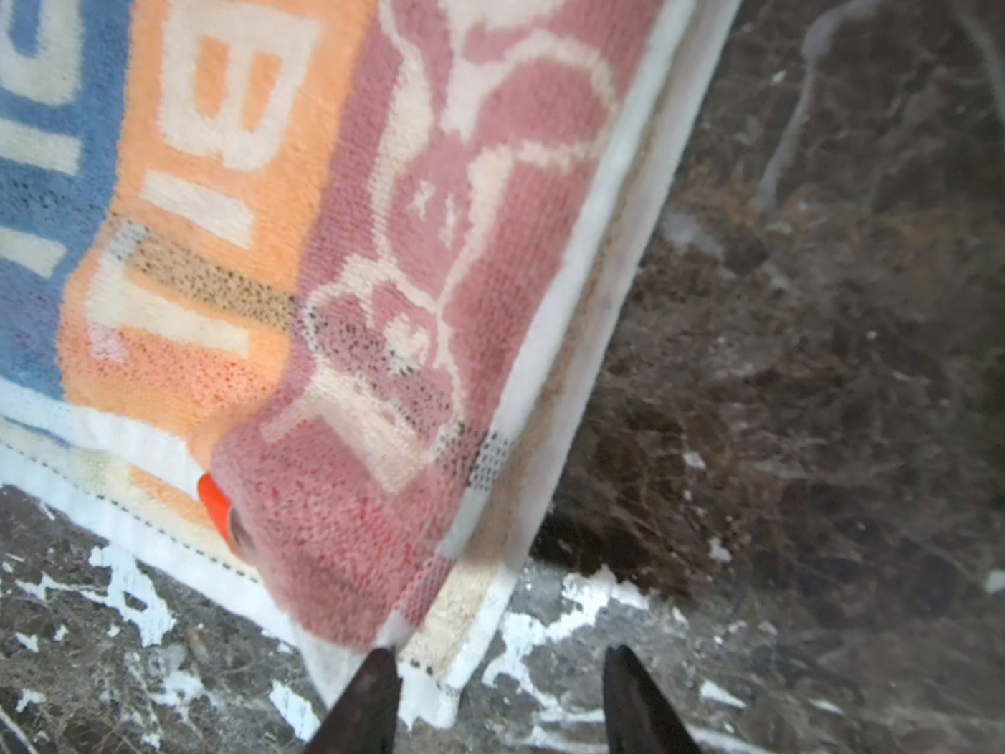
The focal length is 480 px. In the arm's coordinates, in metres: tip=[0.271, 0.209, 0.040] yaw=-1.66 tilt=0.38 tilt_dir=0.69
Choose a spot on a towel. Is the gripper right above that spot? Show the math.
Towel: pixel (216, 235)
Spot straight below the gripper: (525, 585)
Gap right in the picture: about -0.072 m
Gap up in the picture: about 0.081 m
Picture right, in the arm's axes = (cos(yaw), sin(yaw)) = (cos(-1.66), sin(-1.66)) = (-0.089, -0.996)
Picture up, in the arm's axes = (-sin(yaw), cos(yaw)) = (0.996, -0.089)
Move = gap right * picture right + gap up * picture up = -0.072 * (-0.089, -0.996) + 0.081 * (0.996, -0.089) = (0.087, 0.065) m
Target = tip + move = (0.271, 0.209) + (0.087, 0.065) = (0.358, 0.274) m
Length of the move = sqrt(0.087^2 + 0.065^2) = 0.109 m
Lined up (within 0.02 m)? 0.109 >= 0.02, so no
